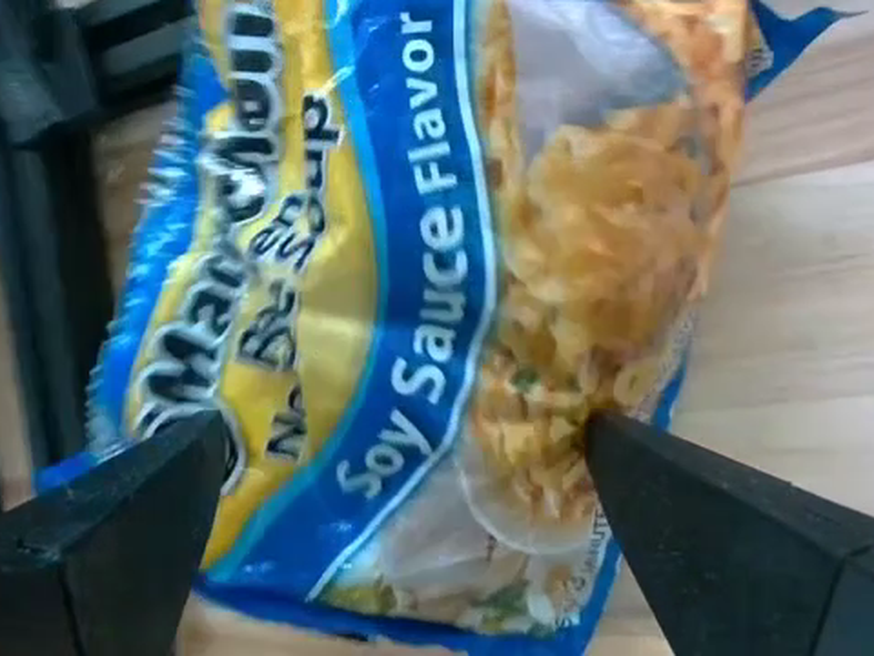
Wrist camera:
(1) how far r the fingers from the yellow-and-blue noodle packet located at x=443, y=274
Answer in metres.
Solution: approx 0.031 metres
